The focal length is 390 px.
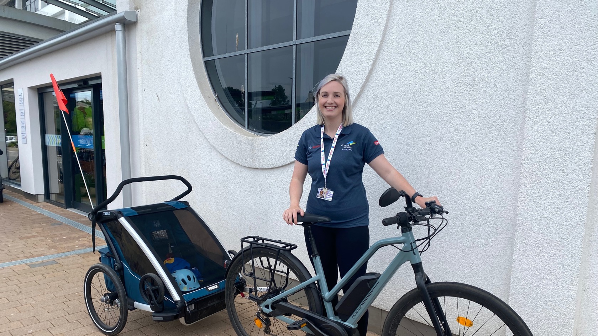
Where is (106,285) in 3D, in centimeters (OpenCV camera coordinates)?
(-152, 93, 307)

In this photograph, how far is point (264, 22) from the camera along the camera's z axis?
4.24m

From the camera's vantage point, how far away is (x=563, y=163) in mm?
2174

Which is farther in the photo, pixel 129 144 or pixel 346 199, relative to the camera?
pixel 129 144

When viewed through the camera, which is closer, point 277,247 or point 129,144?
point 277,247

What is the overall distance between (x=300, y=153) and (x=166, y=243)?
4.80 feet

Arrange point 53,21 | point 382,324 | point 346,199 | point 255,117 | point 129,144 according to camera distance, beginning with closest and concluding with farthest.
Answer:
point 346,199, point 382,324, point 255,117, point 129,144, point 53,21

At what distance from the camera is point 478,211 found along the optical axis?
2572mm

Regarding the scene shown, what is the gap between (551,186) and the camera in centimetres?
222

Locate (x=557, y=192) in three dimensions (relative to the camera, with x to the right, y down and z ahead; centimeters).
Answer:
(146, 14, 220)

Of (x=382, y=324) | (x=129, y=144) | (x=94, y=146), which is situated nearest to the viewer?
(x=382, y=324)

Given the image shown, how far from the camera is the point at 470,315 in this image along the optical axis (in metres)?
2.25

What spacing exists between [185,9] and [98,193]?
4182 mm

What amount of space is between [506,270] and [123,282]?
2.75 m

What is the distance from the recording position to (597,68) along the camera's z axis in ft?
6.73

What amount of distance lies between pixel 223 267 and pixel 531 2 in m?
2.86

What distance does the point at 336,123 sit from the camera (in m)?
2.45

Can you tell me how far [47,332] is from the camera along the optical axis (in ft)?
10.2

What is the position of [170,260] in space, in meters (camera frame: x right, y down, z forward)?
(-1.03, 0.75, 3.12)

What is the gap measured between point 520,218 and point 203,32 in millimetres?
4022

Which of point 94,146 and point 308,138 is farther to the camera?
point 94,146

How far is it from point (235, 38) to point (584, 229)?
3807 millimetres

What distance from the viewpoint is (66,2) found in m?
9.93
